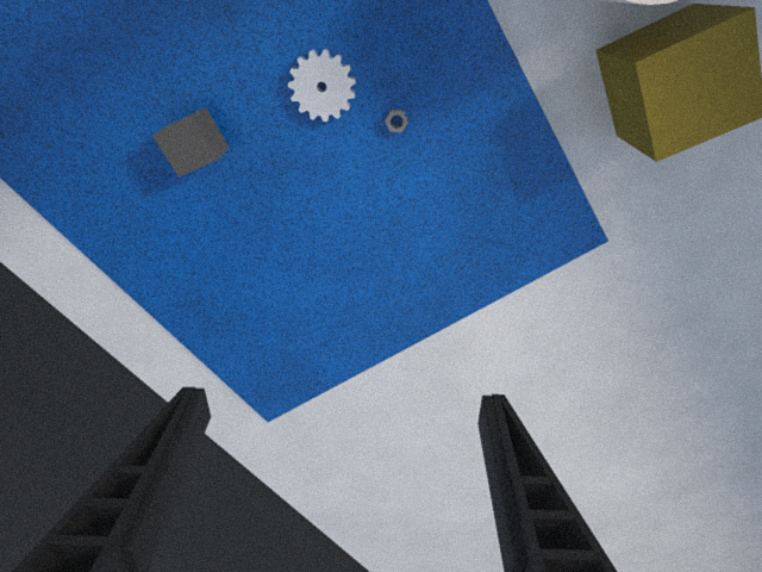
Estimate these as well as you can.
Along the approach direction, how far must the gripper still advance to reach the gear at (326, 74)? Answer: 24.1 centimetres
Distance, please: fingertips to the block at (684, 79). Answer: 25.8 centimetres
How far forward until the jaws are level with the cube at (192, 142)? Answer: 21.8 centimetres
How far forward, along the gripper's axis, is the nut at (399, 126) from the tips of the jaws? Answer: 24.5 centimetres
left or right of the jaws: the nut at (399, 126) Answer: right
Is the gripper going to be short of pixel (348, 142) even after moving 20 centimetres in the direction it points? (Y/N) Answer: Y
